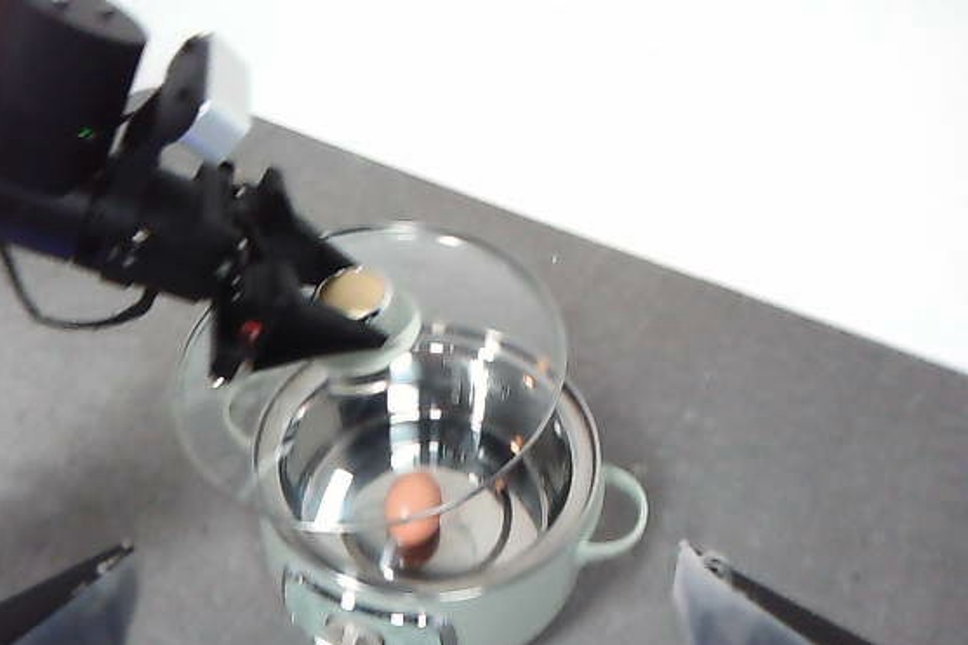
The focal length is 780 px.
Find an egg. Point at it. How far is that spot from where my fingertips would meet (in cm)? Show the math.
Where the fingertips would meet: pixel (425, 566), depth ≈ 13.4 cm
Egg: pixel (414, 494), depth ≈ 56.7 cm
Forward = object depth - fingertip depth = 56.7 - 13.4 = 43.3 cm
Right of the fingertips ≈ -0.8 cm
Down from the fingertips ≈ 3.2 cm
Straight-line distance = √(forward² + right² + down²) = √(43.3² + (-0.8)² + 3.2²) = 43.4 cm
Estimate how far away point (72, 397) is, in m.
0.737
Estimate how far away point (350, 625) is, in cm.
48.8
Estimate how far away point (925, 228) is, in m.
0.693
